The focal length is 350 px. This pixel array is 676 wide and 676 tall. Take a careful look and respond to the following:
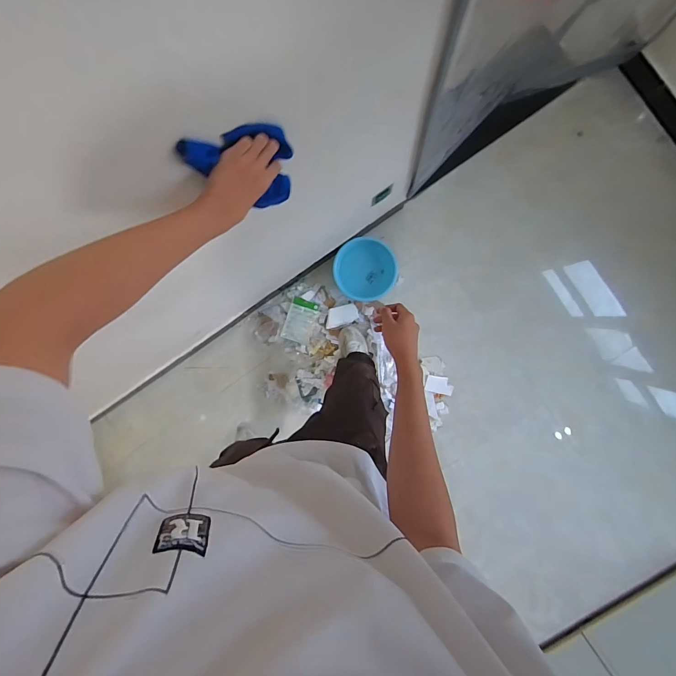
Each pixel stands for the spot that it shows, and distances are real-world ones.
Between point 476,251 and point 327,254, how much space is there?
587 mm

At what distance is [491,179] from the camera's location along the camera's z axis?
157.1cm

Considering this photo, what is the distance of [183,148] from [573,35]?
148.1 cm

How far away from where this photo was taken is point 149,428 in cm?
153.6

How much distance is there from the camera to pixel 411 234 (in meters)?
1.447

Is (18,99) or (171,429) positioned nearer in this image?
(18,99)

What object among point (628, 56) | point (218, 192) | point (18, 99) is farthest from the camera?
point (628, 56)

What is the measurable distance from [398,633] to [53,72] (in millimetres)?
545

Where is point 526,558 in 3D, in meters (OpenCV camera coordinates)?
(0.809, 0.935, 1.560)

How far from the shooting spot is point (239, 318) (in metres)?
1.470

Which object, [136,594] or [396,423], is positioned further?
[396,423]

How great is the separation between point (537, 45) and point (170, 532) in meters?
1.517

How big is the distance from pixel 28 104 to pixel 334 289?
1203 millimetres

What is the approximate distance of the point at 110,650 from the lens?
7.30 inches

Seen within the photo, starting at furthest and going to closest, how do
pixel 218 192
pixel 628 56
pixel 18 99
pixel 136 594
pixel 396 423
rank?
1. pixel 628 56
2. pixel 396 423
3. pixel 218 192
4. pixel 18 99
5. pixel 136 594

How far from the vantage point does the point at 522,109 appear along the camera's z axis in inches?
53.16

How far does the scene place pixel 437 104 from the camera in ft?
3.369

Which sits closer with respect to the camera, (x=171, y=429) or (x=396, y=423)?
(x=396, y=423)

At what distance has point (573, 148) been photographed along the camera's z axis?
151.5cm

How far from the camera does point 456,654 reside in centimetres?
26.3

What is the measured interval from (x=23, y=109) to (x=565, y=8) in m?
1.663

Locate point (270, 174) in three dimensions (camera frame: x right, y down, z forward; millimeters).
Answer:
(-98, -242, 505)

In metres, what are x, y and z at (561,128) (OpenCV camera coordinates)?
(0.972, -0.914, 1.467)
